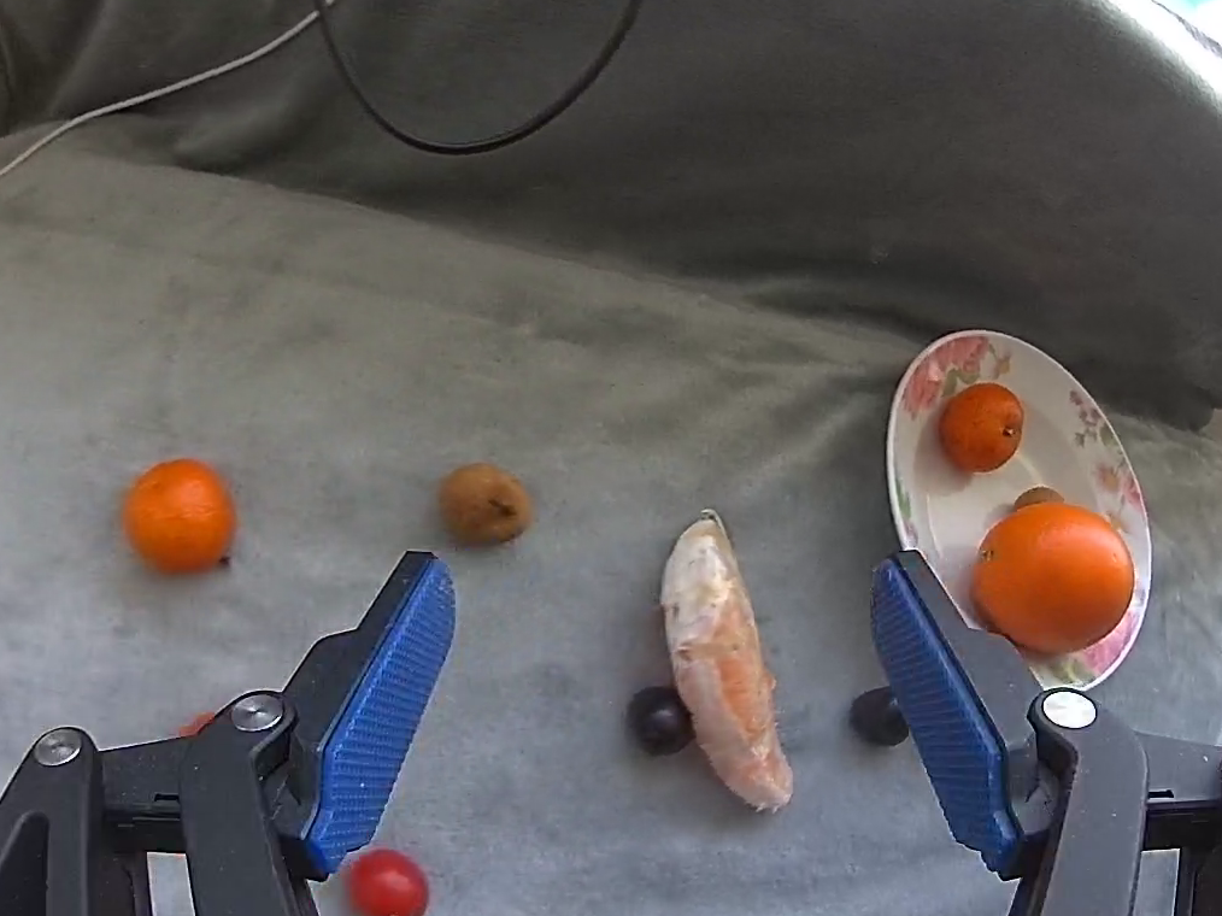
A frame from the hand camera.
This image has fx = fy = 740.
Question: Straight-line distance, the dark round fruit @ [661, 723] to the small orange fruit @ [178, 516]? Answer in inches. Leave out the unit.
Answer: 6.5

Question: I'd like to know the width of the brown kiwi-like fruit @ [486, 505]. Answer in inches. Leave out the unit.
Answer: 1.1

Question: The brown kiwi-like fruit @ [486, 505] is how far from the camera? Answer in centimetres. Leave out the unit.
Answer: 22.9

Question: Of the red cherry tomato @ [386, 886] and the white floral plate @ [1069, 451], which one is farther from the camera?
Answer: white floral plate

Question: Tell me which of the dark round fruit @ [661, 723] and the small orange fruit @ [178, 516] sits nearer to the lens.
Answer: small orange fruit

